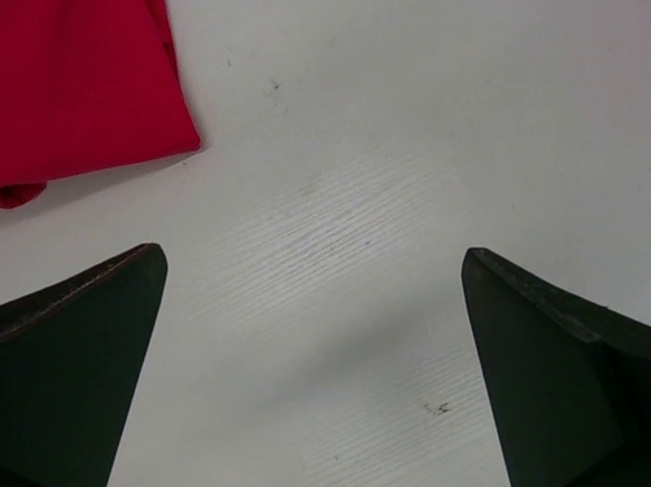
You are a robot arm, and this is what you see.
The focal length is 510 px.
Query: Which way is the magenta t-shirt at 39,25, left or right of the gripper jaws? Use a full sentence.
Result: Compared with the jaws, the magenta t-shirt at 39,25 is off to the left.
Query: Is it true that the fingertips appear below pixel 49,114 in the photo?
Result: Yes.
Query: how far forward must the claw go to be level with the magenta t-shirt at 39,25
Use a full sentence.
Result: Depth-wise, along the approach, the magenta t-shirt at 39,25 lies in front of the fingers by 0.227 meters.
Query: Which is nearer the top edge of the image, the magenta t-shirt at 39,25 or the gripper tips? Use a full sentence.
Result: The magenta t-shirt at 39,25 is nearer the top of the image than the gripper tips.
